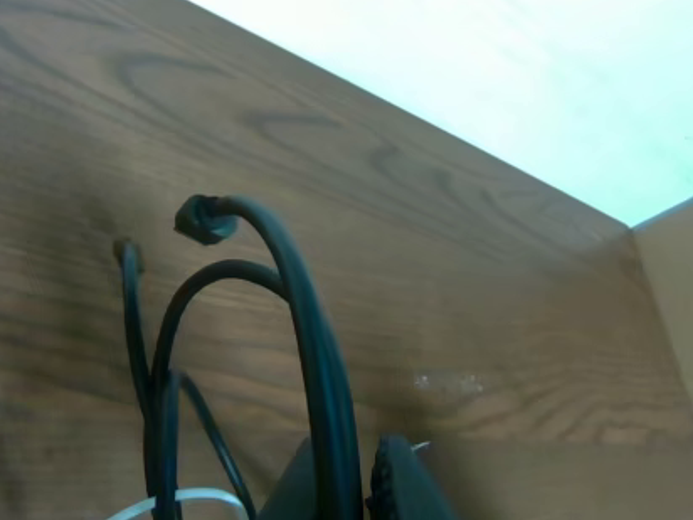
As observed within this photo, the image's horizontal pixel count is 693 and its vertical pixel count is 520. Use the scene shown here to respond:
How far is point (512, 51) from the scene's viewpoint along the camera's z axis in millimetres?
559

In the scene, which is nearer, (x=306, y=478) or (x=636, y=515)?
(x=306, y=478)

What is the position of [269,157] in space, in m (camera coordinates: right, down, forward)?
(-0.062, -0.083, 0.448)

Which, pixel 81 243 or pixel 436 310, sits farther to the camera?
pixel 436 310

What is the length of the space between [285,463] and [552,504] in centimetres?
28.2

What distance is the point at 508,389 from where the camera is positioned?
0.514 metres

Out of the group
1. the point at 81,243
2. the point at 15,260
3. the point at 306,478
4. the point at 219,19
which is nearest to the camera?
the point at 306,478

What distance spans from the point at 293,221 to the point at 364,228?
0.076 metres

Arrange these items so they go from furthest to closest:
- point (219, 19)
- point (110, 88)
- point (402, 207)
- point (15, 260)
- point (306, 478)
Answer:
point (402, 207), point (219, 19), point (110, 88), point (15, 260), point (306, 478)

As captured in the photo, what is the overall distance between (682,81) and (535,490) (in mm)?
487

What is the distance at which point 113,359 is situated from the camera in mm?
303

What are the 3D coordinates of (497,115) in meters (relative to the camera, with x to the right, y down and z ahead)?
(0.176, -0.169, 0.639)

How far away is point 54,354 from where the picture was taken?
0.938 feet

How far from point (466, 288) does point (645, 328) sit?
1.294ft

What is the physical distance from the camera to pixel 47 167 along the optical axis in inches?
12.91

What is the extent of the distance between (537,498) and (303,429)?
0.816 feet

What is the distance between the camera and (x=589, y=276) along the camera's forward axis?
73.0 cm

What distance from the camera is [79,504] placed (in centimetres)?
26.4

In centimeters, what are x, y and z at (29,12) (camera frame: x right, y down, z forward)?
(-21.0, -16.3, 36.6)

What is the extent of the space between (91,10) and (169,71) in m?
0.065

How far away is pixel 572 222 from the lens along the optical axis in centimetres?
76.6

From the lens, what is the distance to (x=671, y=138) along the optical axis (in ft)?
2.339
